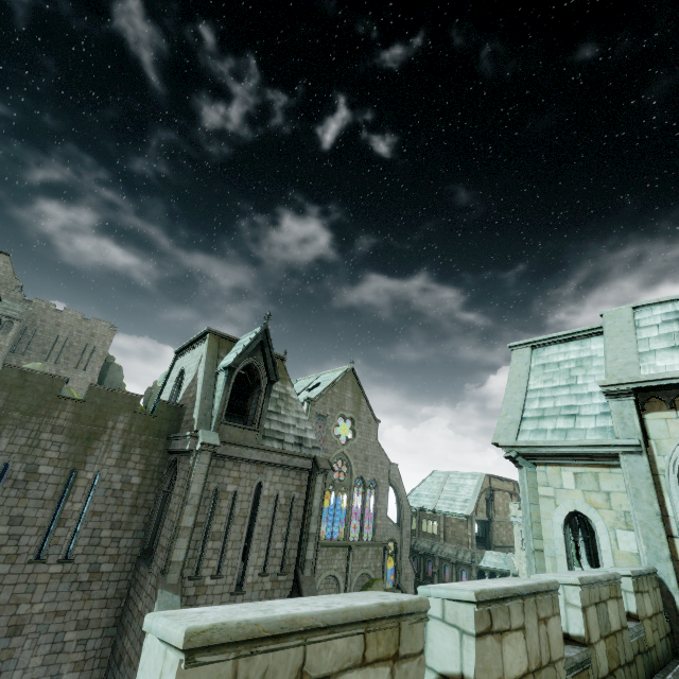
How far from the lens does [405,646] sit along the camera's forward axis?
258 cm

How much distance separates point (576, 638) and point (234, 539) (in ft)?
48.1

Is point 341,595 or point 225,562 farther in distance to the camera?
point 225,562

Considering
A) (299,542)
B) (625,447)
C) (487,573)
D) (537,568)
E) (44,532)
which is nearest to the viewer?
(625,447)

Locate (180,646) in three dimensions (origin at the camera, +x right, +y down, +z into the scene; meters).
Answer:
(-0.80, 1.54, 1.70)

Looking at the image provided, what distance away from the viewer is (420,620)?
9.00 feet

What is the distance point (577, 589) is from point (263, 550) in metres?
15.2

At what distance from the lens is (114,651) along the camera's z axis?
46.3 ft

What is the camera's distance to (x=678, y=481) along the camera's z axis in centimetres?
823

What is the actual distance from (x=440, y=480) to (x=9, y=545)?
52.8m

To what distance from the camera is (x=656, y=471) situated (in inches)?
335

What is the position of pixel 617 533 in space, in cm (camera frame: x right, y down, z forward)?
(709, 493, 865)

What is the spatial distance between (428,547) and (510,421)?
46.1 meters

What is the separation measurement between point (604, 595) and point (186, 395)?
18.8 meters

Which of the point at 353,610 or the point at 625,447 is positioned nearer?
the point at 353,610

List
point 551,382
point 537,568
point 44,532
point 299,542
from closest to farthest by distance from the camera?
point 537,568 → point 551,382 → point 44,532 → point 299,542

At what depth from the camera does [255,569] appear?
52.5ft

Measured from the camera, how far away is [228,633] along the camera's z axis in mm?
1839

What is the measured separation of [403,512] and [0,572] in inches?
1588

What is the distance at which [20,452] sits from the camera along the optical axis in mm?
14273

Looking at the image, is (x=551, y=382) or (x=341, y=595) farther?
(x=551, y=382)

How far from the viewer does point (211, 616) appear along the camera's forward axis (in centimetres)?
201

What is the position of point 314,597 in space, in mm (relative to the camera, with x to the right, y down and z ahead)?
(-205, 2125, 2793)
